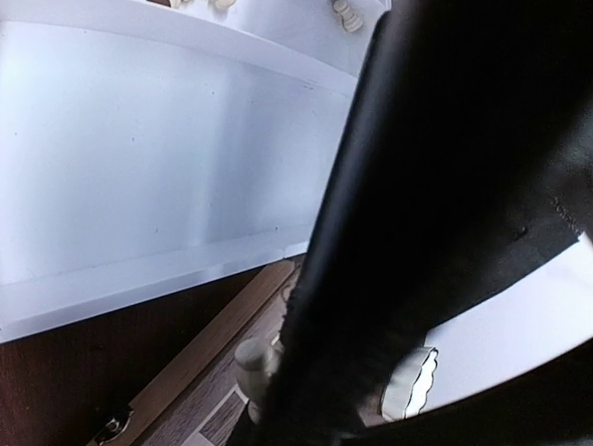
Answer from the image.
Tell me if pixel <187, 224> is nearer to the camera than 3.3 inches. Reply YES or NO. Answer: NO
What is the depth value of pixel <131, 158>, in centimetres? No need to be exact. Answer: Around 13 centimetres
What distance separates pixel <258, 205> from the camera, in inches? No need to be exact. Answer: Around 8 inches
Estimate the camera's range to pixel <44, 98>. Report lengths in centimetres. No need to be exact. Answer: Around 10 centimetres
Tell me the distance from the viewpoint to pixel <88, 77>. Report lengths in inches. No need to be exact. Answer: Around 4 inches
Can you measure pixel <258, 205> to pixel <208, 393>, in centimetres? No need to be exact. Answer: Around 11 centimetres
